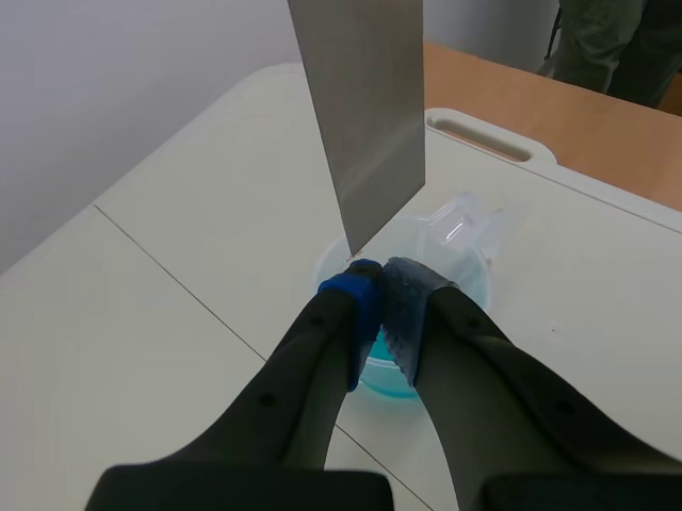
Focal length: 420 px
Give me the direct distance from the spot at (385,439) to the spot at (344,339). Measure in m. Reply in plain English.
Best guess: 0.182 m.

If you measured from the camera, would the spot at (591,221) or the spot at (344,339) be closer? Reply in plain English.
Should be the spot at (344,339).

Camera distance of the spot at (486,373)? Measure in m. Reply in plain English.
I'd say 0.080 m.

